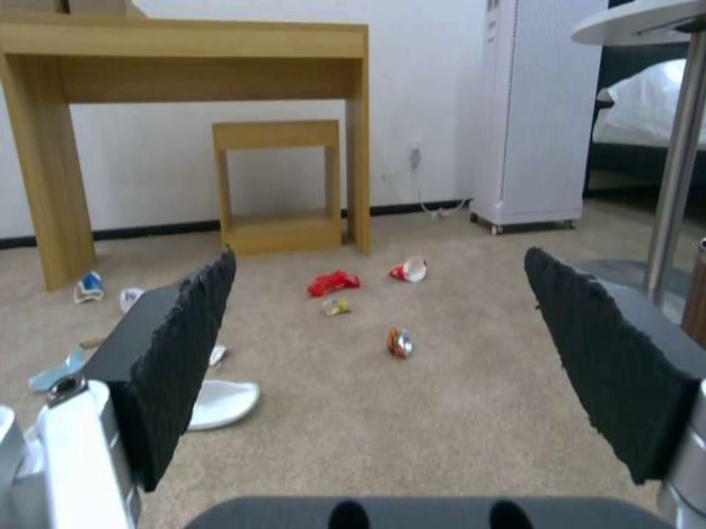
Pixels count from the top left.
How far away from the viewer does point 604,143 sit?
2.56m.

How far back from the lens is point 680,106?
1.20m.

Depth of point 267,357 from the viewer?
1.02m.

Point 680,106 from point 454,128, distance?
1.27m.

how far away is point 181,170 from the camera in this shot
2.03m.

